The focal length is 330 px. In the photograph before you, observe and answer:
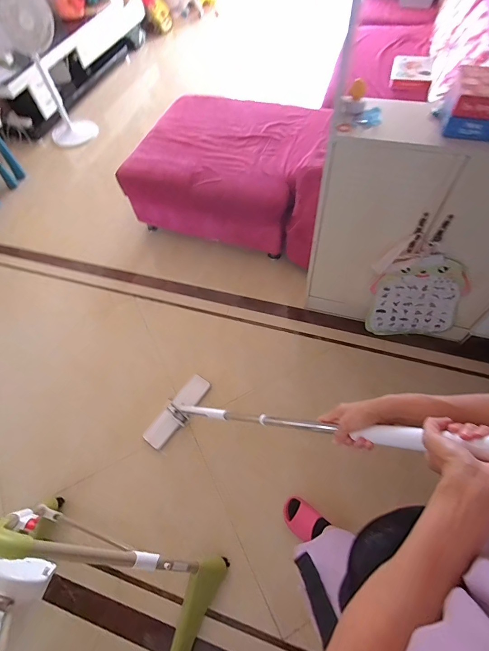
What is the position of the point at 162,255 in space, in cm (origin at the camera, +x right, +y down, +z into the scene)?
(-50.6, -43.0, 204.5)

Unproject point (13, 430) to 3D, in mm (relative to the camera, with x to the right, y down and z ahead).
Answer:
(-1111, 505, 1595)

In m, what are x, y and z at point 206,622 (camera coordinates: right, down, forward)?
(-0.125, 0.974, 1.086)

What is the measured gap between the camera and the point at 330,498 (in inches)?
47.14

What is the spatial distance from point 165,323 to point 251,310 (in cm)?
43.1

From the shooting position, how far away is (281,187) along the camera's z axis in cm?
156.1

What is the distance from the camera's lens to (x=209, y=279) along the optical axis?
6.447 feet

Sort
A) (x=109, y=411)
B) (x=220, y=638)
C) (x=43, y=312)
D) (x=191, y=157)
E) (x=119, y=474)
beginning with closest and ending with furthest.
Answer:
1. (x=220, y=638)
2. (x=119, y=474)
3. (x=109, y=411)
4. (x=191, y=157)
5. (x=43, y=312)

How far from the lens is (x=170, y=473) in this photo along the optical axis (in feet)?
4.37

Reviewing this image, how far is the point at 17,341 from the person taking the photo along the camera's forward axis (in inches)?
71.39

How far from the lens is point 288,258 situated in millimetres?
1769

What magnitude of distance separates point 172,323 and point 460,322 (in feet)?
4.27

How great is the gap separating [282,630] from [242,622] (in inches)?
5.19

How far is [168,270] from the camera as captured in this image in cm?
203.0

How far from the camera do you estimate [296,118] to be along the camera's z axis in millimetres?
1744

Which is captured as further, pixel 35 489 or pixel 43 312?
pixel 43 312

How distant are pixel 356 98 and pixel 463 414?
967 mm

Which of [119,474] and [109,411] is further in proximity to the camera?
[109,411]

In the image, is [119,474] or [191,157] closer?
[119,474]

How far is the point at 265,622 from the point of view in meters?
1.07

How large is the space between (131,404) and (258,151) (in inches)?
53.45

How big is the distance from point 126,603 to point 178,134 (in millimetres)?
2038

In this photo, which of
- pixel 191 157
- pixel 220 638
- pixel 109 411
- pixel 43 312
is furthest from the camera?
pixel 43 312
